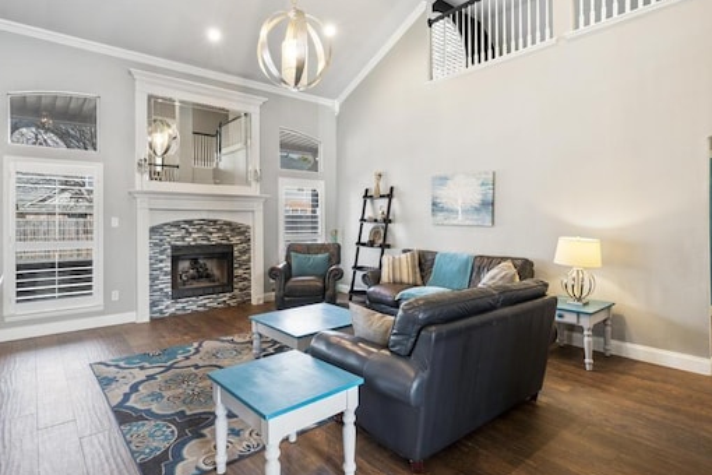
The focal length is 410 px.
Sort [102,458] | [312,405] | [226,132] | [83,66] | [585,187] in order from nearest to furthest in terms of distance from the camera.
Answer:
[312,405] → [102,458] → [585,187] → [83,66] → [226,132]

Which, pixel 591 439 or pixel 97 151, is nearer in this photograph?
pixel 591 439

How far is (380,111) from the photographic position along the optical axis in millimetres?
6676

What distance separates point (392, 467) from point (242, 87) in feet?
19.1

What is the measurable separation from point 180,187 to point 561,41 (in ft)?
17.1

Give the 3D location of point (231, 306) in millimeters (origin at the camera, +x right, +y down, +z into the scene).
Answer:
(-1909, 1048, 6388)

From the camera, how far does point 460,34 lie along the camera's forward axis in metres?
5.98

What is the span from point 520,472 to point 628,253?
277 centimetres

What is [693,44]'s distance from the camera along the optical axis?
3536 mm

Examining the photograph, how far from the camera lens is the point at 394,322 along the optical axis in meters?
2.47

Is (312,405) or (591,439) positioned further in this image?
(591,439)

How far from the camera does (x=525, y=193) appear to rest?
4806mm

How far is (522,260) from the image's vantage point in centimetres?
466

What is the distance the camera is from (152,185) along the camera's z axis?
5588mm

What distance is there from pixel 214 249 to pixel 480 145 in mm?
4133

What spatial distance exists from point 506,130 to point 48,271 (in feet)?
18.9

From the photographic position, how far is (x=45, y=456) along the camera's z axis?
2541mm

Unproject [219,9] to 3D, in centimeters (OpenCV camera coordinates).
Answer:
(-172, -290, 512)

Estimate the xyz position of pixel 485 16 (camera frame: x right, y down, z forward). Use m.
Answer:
(2.15, -3.68, 6.57)

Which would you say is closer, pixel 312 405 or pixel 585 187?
pixel 312 405

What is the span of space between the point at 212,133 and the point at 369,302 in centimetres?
346

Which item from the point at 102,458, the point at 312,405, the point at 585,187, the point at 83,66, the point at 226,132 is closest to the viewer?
the point at 312,405

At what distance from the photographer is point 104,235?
5.30 m
